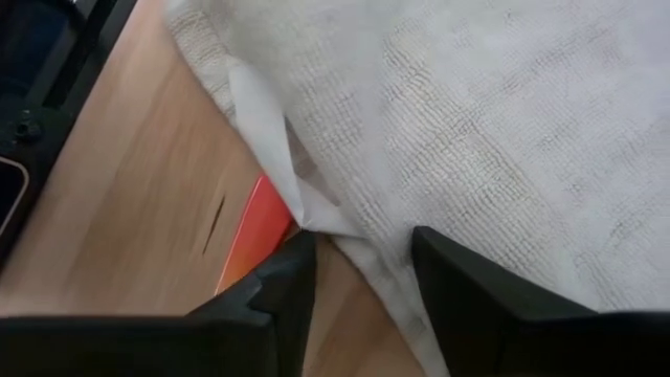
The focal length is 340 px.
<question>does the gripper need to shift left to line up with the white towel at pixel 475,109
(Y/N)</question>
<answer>N.</answer>
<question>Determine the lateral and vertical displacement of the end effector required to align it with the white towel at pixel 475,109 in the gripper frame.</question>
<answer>Shift 34 millimetres right and 41 millimetres up.</answer>
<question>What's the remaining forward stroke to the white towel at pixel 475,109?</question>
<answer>Around 12 millimetres to go.</answer>
